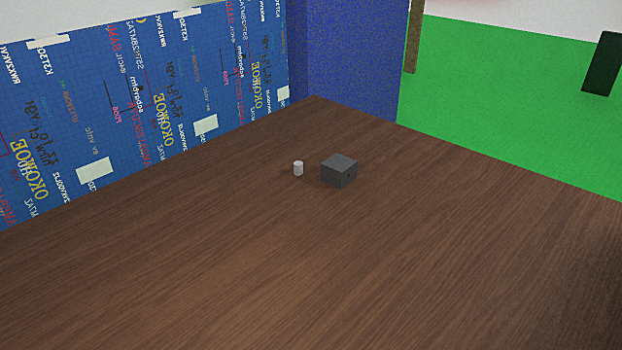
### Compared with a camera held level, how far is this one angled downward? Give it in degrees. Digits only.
34

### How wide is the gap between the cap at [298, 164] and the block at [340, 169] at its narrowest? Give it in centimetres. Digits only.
4.9

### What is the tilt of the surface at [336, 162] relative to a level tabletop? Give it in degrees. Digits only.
0

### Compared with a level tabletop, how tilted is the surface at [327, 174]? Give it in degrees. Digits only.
90

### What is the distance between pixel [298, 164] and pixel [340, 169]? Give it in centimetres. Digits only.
10.8

